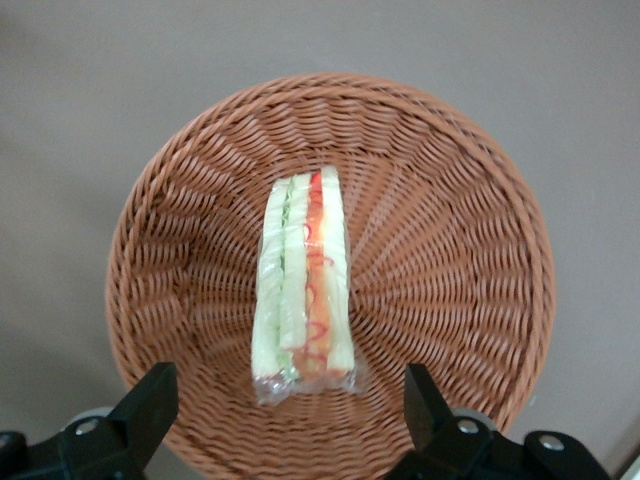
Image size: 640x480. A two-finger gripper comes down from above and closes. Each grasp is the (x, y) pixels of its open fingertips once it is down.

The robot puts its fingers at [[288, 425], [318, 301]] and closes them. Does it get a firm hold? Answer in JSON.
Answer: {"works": false, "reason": "slips"}

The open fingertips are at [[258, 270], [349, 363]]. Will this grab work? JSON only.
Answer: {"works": false, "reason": "slips"}

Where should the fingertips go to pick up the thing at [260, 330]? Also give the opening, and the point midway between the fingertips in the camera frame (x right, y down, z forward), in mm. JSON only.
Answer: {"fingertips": [[238, 313], [369, 321]], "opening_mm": 71, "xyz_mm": [-10, 39, 210]}

